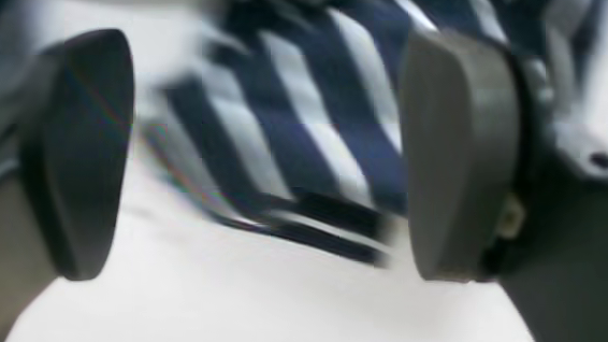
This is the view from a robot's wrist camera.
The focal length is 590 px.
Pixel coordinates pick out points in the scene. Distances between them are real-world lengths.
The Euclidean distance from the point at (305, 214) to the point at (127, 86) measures 12.9 centimetres.
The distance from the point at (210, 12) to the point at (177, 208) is 7.9 centimetres.
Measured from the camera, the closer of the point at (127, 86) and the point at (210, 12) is the point at (127, 86).
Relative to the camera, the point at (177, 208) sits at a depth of 23.6 centimetres.
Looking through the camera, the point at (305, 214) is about 23.4 centimetres away.
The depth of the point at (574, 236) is 7.9 centimetres.
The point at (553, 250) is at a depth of 8.3 centimetres.
